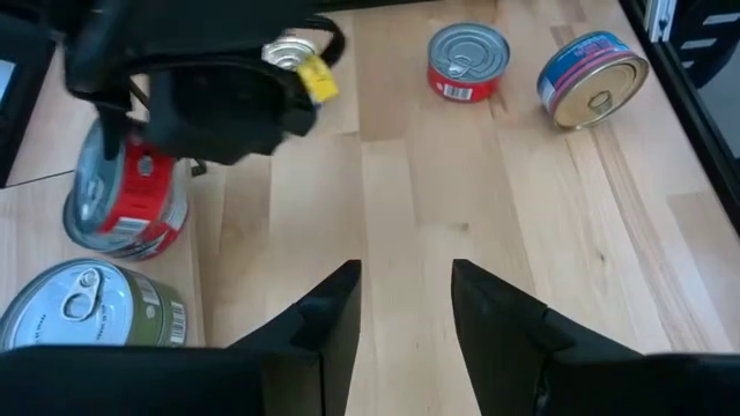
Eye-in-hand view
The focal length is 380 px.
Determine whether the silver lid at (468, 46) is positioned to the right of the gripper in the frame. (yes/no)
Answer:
Yes.
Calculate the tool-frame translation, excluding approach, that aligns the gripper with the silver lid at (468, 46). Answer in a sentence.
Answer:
To center the silver lid at (468, 46) on the tool axis, the gripper moves 3.5 inches right and 3.3 inches up.
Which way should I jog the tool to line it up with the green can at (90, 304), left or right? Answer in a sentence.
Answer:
The green can at (90, 304) is positioned to the gripper's left.
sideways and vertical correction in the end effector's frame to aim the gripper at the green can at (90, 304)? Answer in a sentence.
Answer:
To line the gripper up with the green can at (90, 304) in its own frame, it should move 7.3 inches left and 3.0 inches down.
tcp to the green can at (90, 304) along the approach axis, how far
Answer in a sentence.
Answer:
Along the tool axis, the green can at (90, 304) sits beyond the tool tip by 3.8 inches.
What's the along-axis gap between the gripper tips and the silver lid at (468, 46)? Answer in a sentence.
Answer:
The along-axis distance from the fingertips to the silver lid at (468, 46) works out to 13.2 inches.
